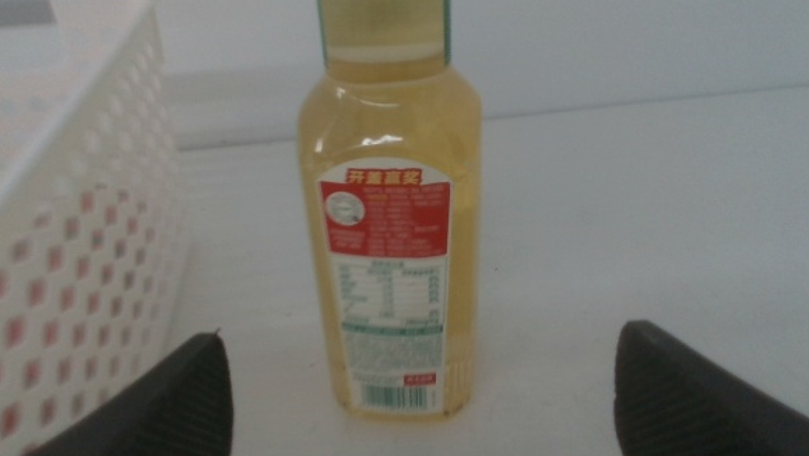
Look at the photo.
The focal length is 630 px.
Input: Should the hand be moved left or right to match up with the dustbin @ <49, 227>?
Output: Should be left.
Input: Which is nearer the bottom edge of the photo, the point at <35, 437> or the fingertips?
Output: The point at <35, 437> is closer to the bottom edge than the fingertips.
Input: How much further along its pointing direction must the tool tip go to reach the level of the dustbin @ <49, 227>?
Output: The dustbin @ <49, 227> is 7.3 centimetres ahead.
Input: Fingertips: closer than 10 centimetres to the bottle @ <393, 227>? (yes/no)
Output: Yes
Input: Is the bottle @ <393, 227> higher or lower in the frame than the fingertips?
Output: The bottle @ <393, 227> is higher in the frame.
